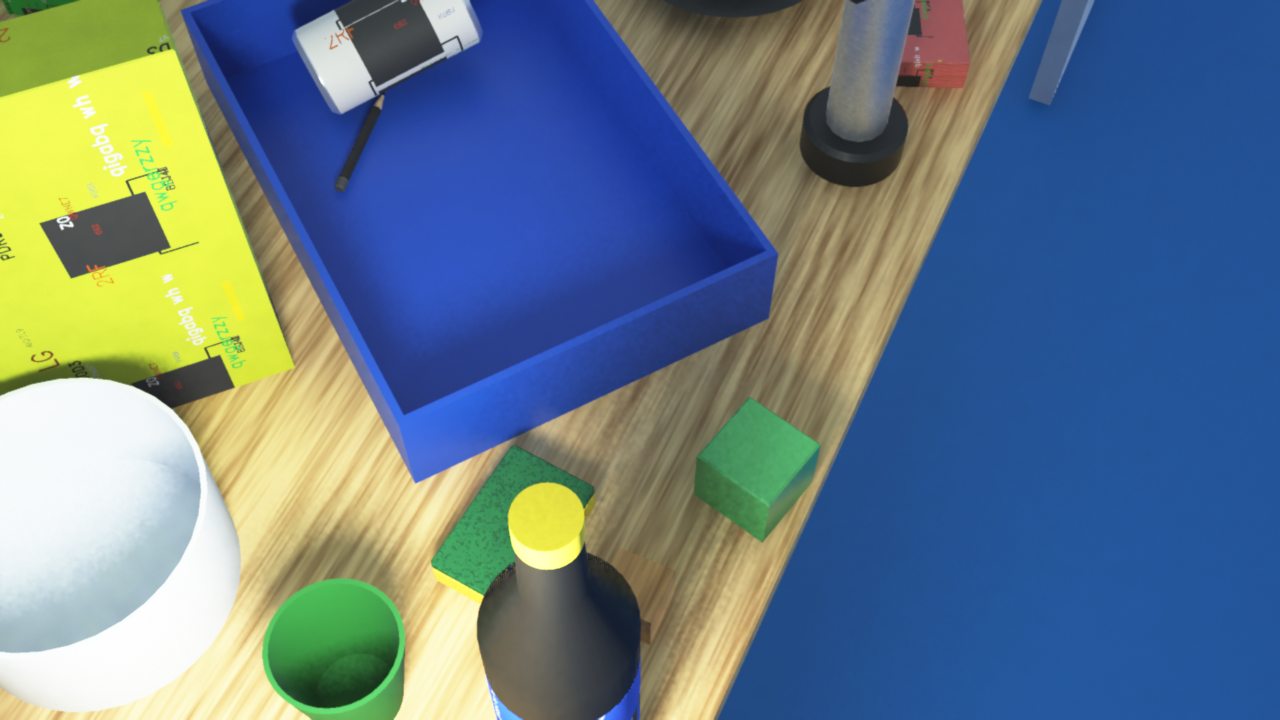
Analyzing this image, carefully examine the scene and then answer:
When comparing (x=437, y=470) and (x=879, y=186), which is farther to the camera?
(x=879, y=186)

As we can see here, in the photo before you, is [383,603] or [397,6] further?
[397,6]

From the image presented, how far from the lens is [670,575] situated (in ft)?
2.787

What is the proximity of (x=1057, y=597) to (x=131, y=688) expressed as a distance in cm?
122.3

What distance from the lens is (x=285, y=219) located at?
967mm

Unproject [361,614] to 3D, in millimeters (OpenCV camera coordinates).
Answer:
(-156, 143, 820)

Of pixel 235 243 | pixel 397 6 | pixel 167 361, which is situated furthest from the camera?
pixel 397 6

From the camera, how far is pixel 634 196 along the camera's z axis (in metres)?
1.035

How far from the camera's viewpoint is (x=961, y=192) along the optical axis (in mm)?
2078

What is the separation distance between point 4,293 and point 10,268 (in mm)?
21

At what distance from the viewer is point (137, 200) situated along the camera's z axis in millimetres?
781

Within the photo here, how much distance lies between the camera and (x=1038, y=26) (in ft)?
7.371

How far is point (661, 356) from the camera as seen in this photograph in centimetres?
95.1

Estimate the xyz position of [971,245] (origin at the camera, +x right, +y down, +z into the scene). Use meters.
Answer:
(0.460, -0.159, 2.030)

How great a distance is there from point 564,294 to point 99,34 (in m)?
0.368

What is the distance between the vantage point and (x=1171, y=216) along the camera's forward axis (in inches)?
81.01

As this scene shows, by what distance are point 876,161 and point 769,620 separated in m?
0.851
